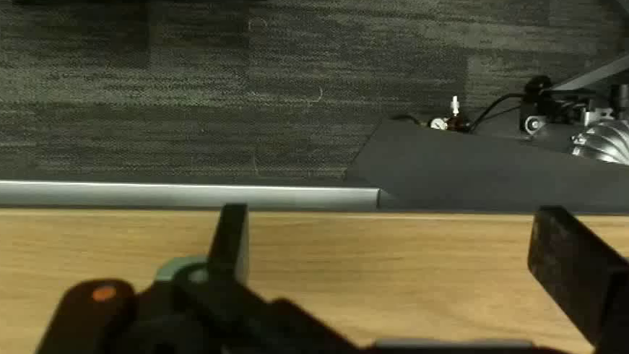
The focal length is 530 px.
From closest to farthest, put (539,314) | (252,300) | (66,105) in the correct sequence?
(252,300)
(539,314)
(66,105)

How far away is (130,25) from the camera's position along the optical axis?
1.186 meters

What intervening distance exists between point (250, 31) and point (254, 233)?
1044mm

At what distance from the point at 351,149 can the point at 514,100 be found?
0.438m

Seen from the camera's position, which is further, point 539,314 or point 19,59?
point 19,59

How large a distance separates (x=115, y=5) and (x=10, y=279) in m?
1.064

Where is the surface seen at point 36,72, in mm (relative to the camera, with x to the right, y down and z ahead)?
(-627, -236, 1161)

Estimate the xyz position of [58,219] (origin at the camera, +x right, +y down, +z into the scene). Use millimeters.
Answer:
(-125, 21, 256)

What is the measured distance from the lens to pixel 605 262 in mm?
130

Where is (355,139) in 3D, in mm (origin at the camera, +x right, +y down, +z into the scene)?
(103, -97, 1343)

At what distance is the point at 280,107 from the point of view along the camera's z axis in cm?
129.0

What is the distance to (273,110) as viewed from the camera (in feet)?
4.223

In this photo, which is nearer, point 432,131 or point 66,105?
point 432,131

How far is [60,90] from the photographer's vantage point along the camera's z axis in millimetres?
1176

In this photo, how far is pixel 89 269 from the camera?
26.3 centimetres

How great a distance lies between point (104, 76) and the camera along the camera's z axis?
3.910ft

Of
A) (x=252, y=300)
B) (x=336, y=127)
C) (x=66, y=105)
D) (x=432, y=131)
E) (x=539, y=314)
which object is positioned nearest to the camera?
(x=252, y=300)

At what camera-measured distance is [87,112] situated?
3.924 feet

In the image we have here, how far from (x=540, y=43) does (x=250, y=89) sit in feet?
2.573

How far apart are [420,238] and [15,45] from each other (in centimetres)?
115.9

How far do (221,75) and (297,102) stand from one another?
7.75 inches

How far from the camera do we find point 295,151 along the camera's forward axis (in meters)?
1.314

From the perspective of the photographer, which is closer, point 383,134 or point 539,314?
point 539,314
